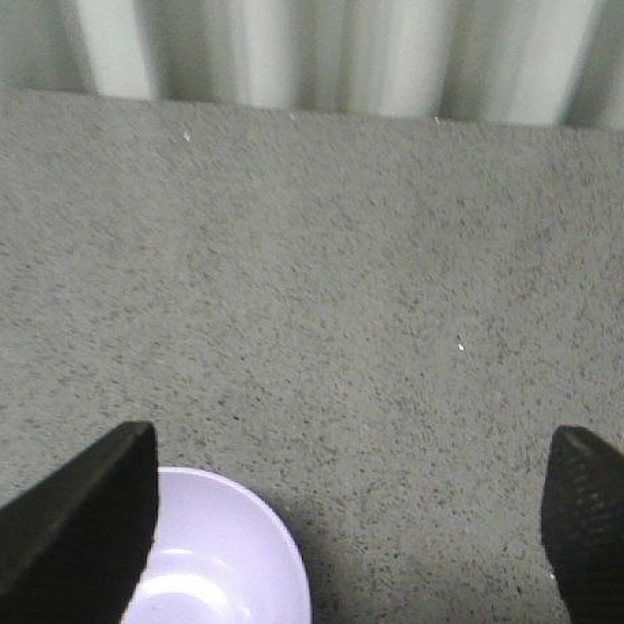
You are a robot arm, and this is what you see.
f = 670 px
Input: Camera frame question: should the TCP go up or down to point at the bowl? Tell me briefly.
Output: It's down.
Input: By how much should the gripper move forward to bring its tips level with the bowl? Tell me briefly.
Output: 5.9 inches ahead.
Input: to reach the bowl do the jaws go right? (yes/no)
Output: no
